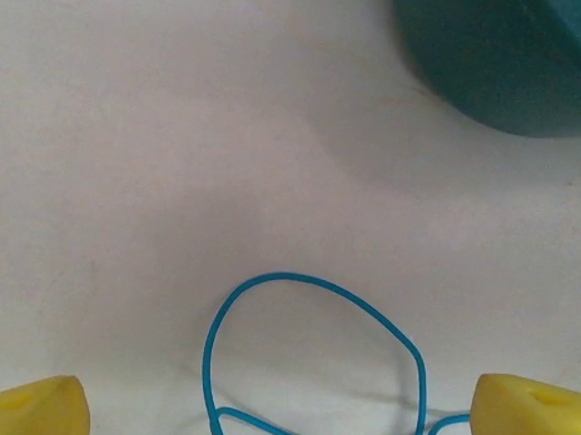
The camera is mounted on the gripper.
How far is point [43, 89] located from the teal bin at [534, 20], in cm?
11
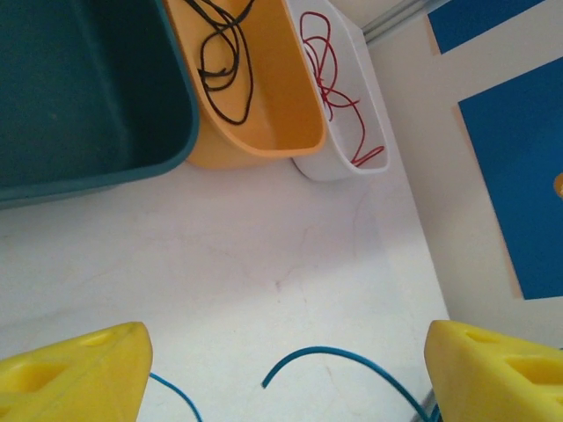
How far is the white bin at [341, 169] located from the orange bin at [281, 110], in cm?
9
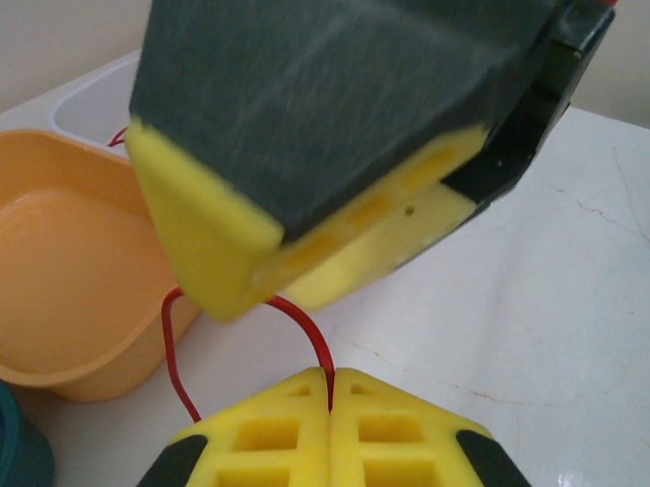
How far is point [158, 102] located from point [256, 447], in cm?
6
